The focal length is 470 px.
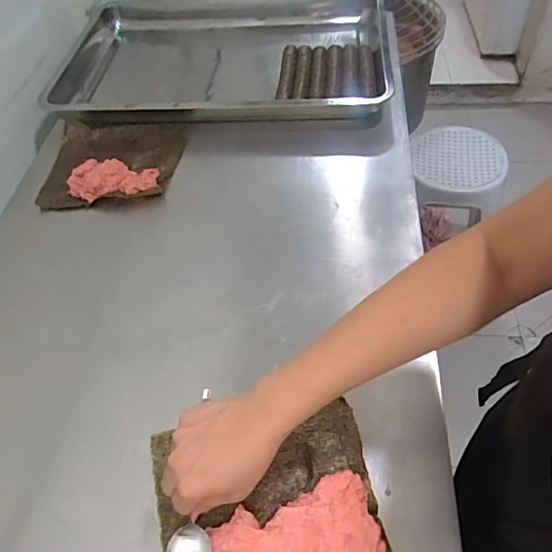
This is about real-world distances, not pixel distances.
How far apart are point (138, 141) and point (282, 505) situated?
2.028 feet

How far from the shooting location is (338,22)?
100.3 cm

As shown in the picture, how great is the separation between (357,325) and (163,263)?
332mm

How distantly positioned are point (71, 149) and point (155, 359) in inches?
16.42

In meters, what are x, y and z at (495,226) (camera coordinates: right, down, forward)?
(0.152, -0.034, 0.324)

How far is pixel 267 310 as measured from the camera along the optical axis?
1.866 ft

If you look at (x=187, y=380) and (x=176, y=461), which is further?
(x=187, y=380)

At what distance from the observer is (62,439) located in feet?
1.655

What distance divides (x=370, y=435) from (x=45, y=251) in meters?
0.495

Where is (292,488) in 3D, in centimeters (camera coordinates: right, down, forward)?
(1.5, 19.8, 43.8)

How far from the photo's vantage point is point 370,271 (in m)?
0.593

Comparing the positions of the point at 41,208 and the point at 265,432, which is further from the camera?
the point at 41,208

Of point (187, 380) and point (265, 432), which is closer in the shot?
point (265, 432)

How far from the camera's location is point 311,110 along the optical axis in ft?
2.576

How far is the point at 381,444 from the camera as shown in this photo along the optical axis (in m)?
0.465

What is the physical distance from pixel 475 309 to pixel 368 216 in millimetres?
328

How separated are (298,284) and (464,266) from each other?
0.276m

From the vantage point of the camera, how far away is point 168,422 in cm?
50.1

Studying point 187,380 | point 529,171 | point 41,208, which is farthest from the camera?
point 529,171

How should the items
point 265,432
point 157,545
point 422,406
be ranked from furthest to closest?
1. point 422,406
2. point 157,545
3. point 265,432

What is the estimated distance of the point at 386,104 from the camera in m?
0.756

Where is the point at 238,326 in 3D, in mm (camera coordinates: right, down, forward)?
(-44, 59, 557)

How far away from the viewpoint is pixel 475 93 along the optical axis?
2.069 metres
